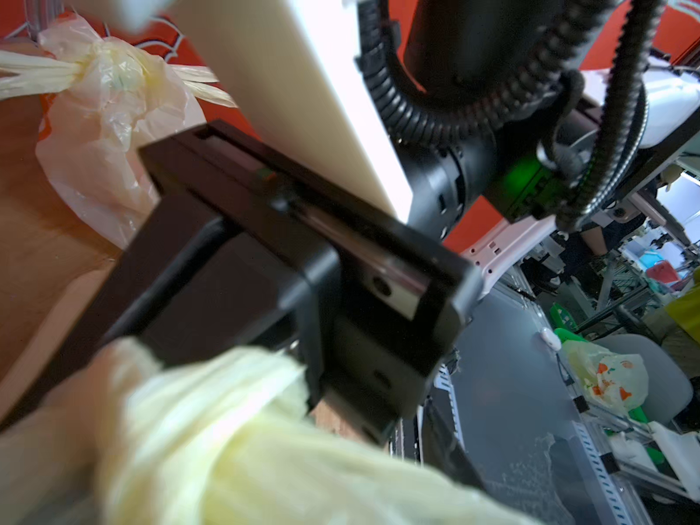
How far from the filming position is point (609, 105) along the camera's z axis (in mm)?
98

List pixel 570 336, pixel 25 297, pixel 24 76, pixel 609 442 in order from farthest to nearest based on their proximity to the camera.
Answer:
pixel 570 336 → pixel 609 442 → pixel 25 297 → pixel 24 76

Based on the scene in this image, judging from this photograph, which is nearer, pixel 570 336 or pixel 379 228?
pixel 379 228

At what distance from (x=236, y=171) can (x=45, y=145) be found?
374 mm

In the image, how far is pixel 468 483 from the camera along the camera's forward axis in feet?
0.222

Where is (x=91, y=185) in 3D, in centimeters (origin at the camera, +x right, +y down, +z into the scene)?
(-26.8, -7.6, 31.9)

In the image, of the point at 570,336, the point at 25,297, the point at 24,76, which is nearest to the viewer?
the point at 24,76

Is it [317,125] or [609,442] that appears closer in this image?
[317,125]

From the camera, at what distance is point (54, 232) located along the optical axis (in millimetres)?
337

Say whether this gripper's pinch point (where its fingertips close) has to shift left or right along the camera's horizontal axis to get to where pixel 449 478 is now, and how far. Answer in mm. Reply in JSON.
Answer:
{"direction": "right", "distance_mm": 18}

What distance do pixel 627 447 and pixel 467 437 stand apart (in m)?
0.487

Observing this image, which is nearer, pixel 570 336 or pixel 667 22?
pixel 667 22

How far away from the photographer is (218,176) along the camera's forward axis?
3.21 inches

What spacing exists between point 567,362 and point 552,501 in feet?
1.353

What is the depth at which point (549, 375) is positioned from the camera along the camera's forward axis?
66.1 centimetres

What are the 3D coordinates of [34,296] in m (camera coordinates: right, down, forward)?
(-0.294, 0.030, 0.292)

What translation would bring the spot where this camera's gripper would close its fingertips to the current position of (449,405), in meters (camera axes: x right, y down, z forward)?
(0.151, 0.161, 0.363)

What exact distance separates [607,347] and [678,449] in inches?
17.47

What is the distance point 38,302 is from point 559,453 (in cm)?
75.4

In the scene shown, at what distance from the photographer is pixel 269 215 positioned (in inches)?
2.92

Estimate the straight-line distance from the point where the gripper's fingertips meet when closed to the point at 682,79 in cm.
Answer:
36.6

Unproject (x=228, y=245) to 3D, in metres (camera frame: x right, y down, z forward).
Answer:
(-0.028, -0.004, 0.070)

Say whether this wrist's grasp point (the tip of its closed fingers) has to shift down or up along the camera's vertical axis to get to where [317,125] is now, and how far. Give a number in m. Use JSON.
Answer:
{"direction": "up", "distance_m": 0.076}

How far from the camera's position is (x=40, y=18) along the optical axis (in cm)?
53.1

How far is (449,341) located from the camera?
2.94 inches

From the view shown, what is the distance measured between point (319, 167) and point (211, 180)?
0.029 metres

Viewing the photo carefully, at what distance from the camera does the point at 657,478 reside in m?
0.594
